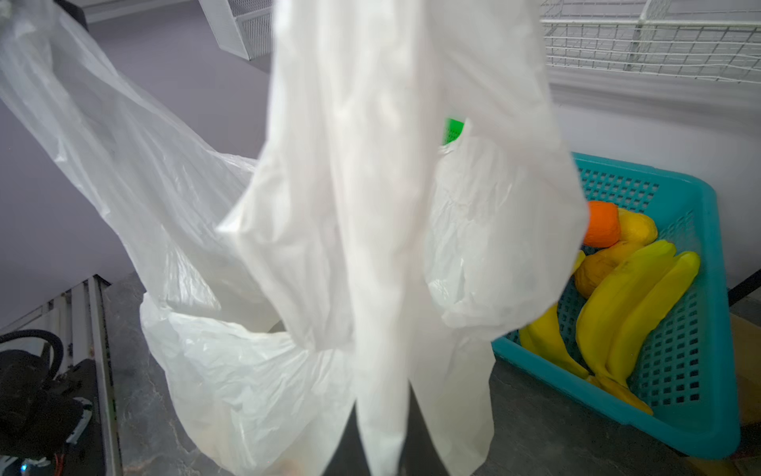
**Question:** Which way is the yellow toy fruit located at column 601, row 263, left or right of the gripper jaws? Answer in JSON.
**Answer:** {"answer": "right"}

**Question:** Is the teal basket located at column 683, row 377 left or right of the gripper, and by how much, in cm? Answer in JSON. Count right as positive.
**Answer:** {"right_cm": 28.3}

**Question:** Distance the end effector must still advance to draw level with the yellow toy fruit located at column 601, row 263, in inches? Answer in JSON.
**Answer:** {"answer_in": 9.3}

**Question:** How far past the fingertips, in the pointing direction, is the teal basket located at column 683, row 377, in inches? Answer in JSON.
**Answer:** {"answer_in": 3.9}

